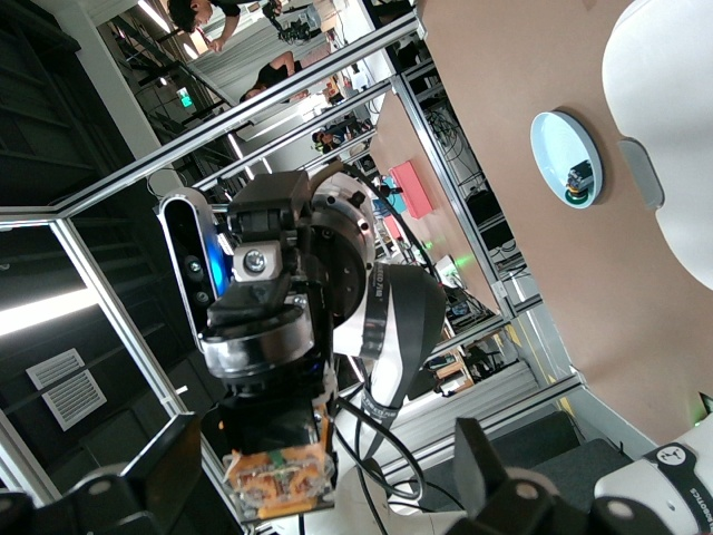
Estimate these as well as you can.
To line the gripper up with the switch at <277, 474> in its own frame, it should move 26 mm left and 38 mm down.
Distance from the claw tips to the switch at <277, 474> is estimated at 56 mm.
